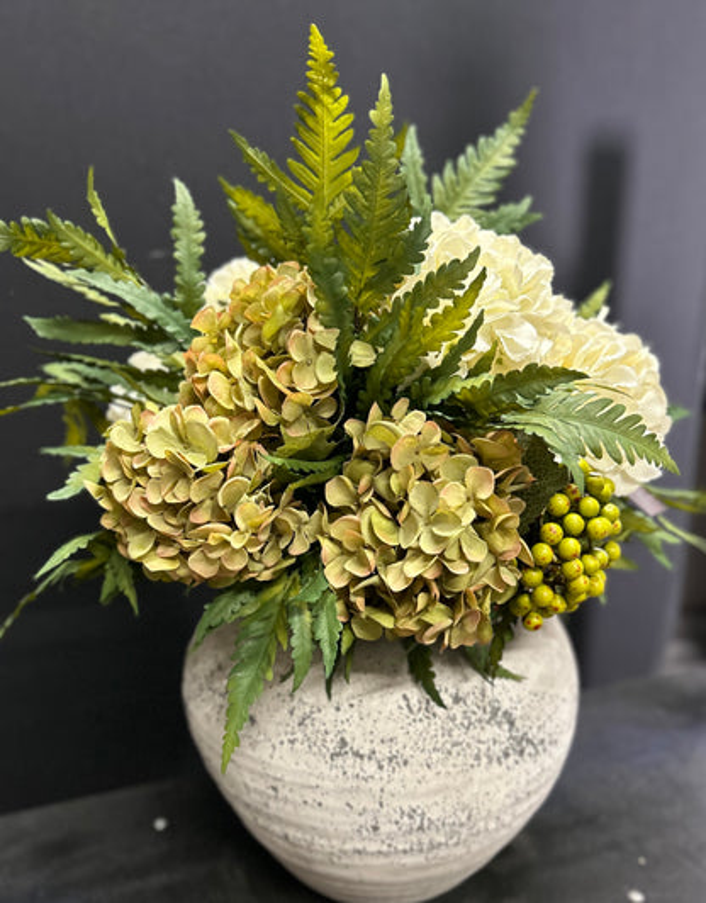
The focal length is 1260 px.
Prompt: What's the distance from my viewpoint to the light green leaf at (187, 252)?
Response: 88.7 centimetres.

Prompt: i need the depth for the point at (7, 12)
Response: 100.4 centimetres.

Prompt: From this vantage point, how far off is the antique green hydrangea at (423, 528)?
Response: 78.5 centimetres.

Prompt: I'm wondering how far the antique green hydrangea at (423, 528) is from the ivory hydrangea bloom at (552, 331).
Response: 15.6 centimetres.

Prompt: I'm checking: the green berry cluster at (571, 552) further than 40 centimetres from the camera? Write 1 for yes and 0 for no.
Response: 1

Prompt: From the camera's point of view, how much farther is the point at (7, 589) than the ivory hydrangea bloom at (552, 331)?
Response: 27.9 centimetres.

